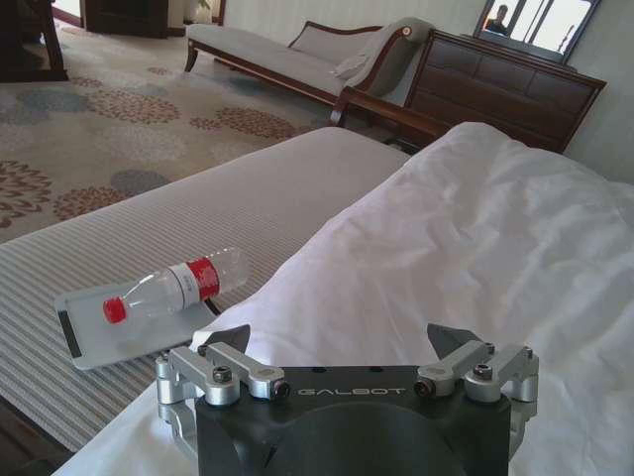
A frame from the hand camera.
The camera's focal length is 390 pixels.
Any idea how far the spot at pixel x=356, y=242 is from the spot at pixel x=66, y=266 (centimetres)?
45.2 centimetres.

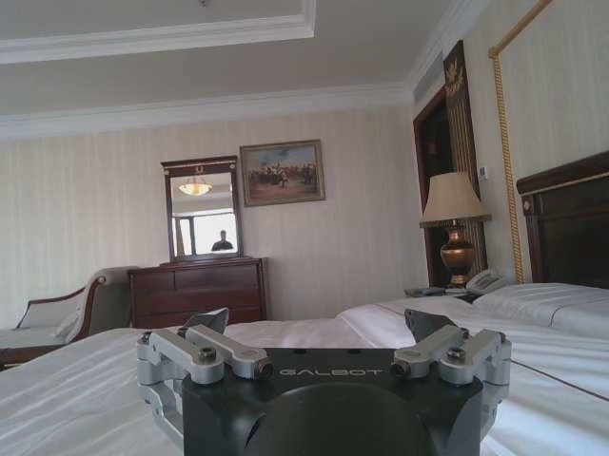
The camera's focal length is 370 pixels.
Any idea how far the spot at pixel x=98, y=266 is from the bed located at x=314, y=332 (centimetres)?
305.9 centimetres.

